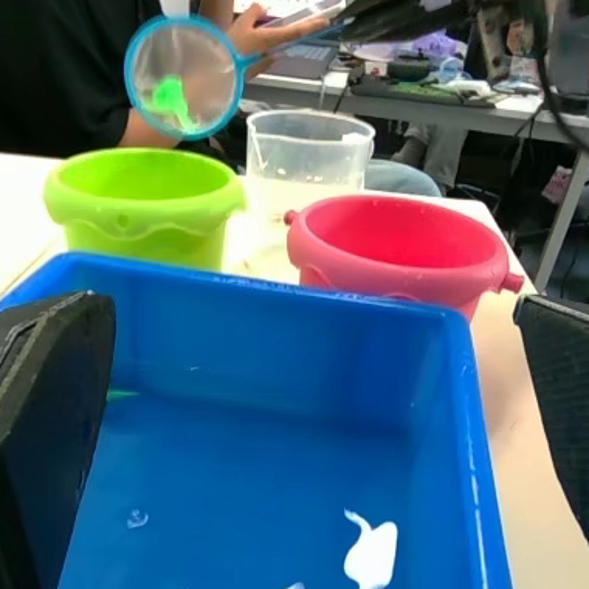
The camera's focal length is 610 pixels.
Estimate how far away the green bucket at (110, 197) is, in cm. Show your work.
Actual span ≈ 10.5 cm
Endpoints: (45, 187), (230, 216)
Span in the image = √((230 - 45)² + (216 - 187)²) = 187 px
Depth = focal length · actual span / span in the image = 610 · 10.5 / 187 = 34.3 cm
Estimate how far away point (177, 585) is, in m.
0.213
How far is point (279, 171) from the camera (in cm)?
43.6
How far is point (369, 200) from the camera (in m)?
0.375
